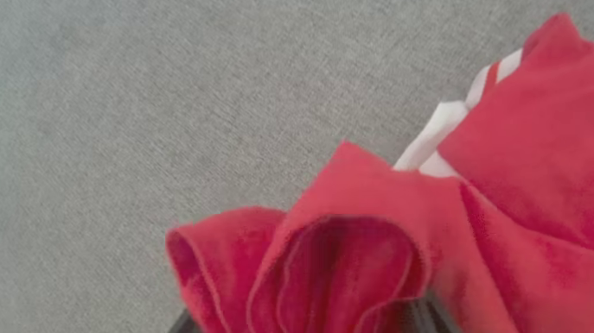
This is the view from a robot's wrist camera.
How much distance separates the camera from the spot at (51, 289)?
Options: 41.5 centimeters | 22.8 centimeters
22.8 centimeters
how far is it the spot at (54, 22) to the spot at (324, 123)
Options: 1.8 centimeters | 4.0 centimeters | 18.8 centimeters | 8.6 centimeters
18.8 centimeters
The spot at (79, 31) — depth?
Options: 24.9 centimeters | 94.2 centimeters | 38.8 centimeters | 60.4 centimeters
24.9 centimeters
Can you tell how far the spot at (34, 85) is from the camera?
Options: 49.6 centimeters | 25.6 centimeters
25.6 centimeters
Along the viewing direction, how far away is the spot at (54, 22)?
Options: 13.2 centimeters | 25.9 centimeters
25.9 centimeters
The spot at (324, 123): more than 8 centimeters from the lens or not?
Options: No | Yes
Yes
